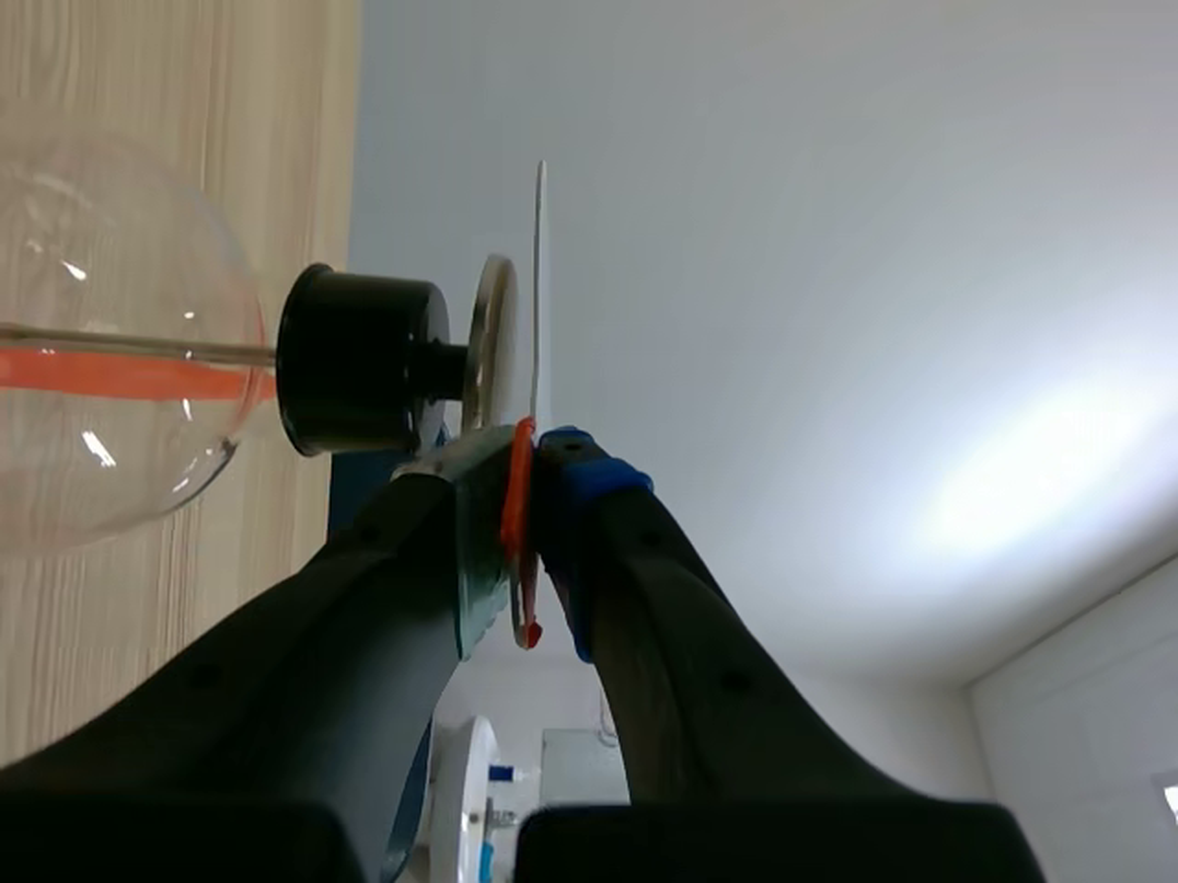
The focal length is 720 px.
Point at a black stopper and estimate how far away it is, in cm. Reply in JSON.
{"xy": [370, 366], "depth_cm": 13.5}
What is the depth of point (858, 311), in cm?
128.1
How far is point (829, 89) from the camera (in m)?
0.961
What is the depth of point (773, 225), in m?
1.136
